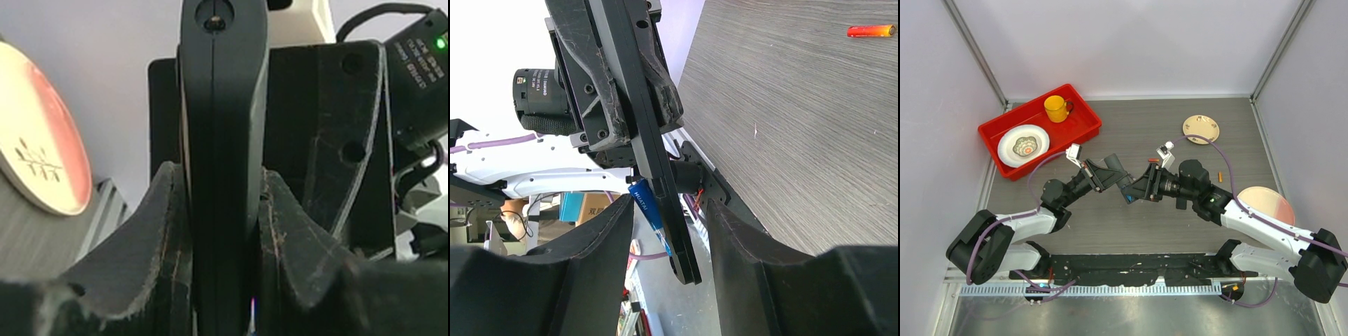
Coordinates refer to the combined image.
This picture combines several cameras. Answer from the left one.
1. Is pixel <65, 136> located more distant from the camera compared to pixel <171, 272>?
Yes.
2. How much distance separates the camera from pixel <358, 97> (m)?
0.202
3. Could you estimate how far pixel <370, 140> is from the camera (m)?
0.203
